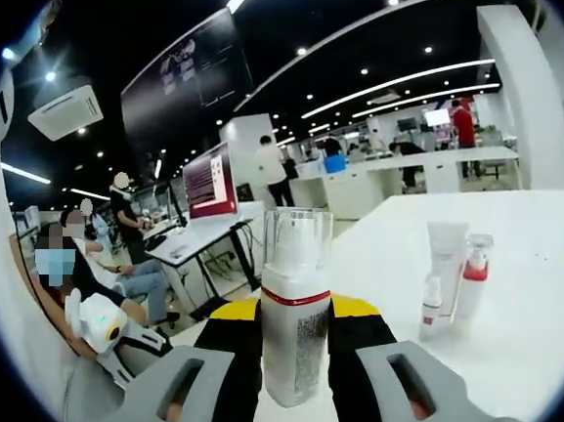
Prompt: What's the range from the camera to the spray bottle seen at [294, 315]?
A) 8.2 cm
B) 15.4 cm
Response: A

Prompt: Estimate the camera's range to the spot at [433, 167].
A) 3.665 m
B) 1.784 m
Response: B

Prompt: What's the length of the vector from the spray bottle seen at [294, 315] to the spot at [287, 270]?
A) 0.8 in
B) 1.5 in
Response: A

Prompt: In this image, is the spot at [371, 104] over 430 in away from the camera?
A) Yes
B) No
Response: B

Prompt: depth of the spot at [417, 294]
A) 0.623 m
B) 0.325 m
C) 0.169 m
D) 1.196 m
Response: B

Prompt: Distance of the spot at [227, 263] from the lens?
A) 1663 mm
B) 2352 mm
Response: B

